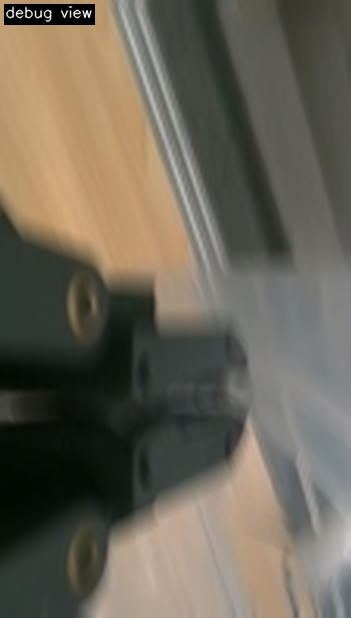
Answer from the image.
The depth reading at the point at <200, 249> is 4 ft.
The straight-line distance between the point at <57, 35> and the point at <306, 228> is 4 ft.
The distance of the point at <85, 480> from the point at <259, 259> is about 5 ft.
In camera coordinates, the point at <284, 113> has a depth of 5 ft.
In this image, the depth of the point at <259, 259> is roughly 5 ft.
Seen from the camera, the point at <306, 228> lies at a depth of 5 ft.
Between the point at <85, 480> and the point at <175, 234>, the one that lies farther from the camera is the point at <175, 234>.
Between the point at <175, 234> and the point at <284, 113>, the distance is 4 ft.
